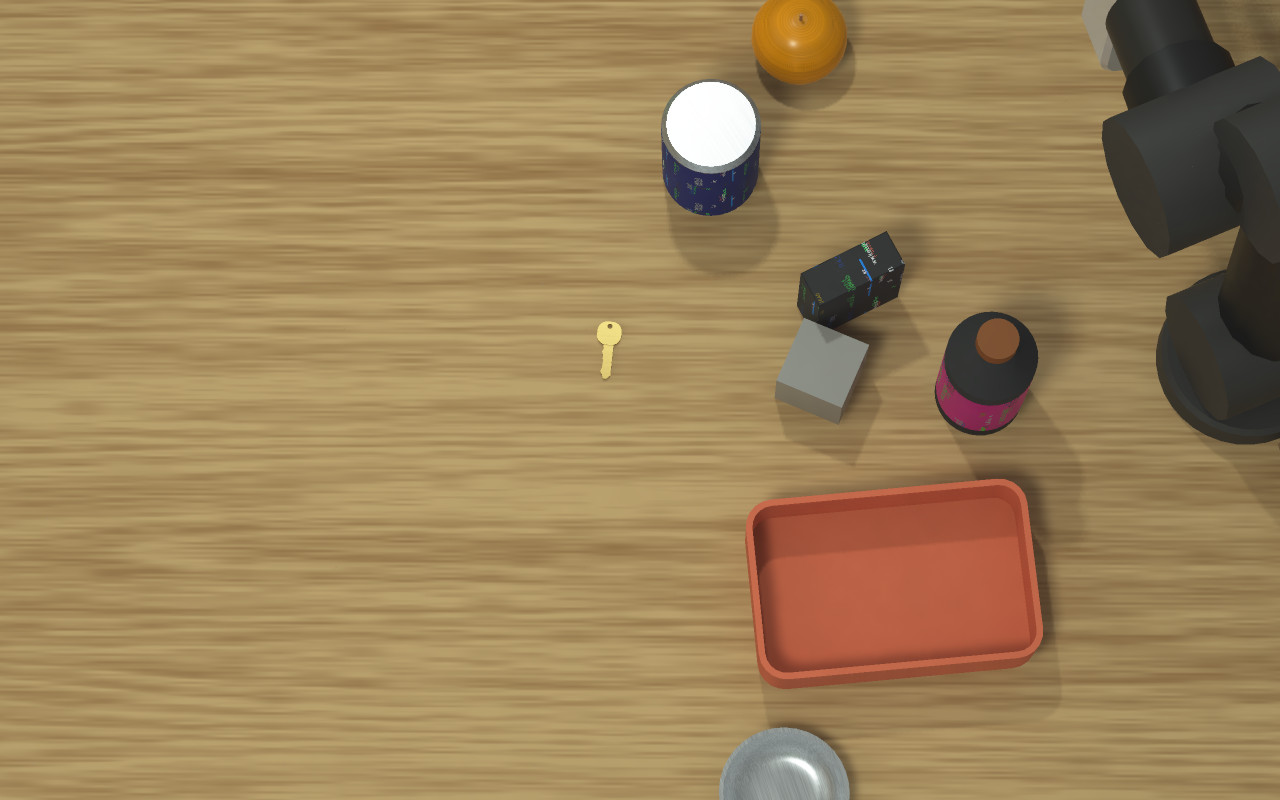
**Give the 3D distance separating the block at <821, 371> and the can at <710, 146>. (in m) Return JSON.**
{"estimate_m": 0.19}

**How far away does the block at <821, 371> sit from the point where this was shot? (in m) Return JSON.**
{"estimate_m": 2.24}

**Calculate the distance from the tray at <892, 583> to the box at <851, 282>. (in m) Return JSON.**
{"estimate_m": 0.23}

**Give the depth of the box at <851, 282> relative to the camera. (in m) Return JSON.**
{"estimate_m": 2.22}

